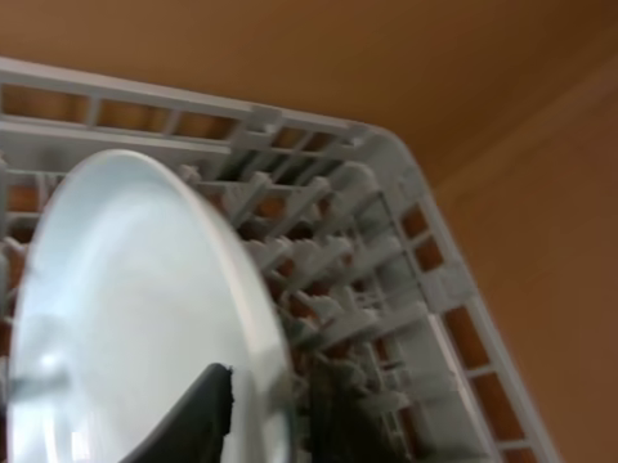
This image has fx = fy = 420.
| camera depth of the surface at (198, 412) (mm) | 67 |
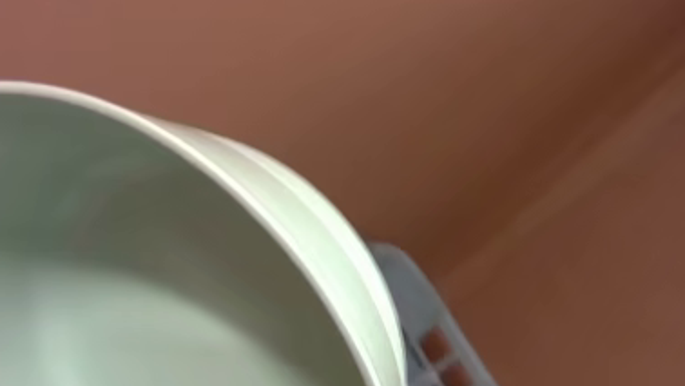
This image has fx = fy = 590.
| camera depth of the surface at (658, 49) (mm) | 469 |
